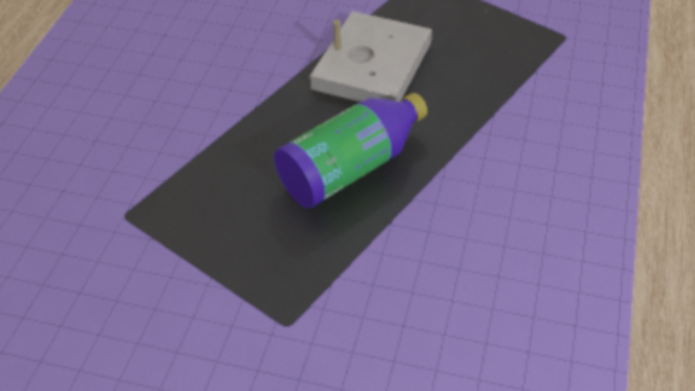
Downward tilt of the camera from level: 48 deg
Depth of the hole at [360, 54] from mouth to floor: 1 cm
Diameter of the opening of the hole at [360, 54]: 3 cm
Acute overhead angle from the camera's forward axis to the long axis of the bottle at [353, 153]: 53 deg
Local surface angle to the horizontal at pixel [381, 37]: 0 deg
